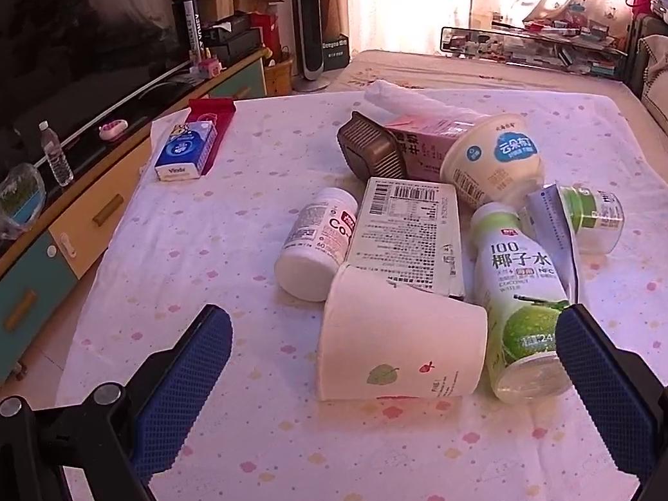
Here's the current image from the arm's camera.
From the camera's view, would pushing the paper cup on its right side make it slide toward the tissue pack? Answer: Yes
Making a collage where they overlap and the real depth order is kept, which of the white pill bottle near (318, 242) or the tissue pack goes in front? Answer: The white pill bottle
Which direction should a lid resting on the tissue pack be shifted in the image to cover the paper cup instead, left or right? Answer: Right
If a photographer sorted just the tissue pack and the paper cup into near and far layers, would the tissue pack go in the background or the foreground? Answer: The background
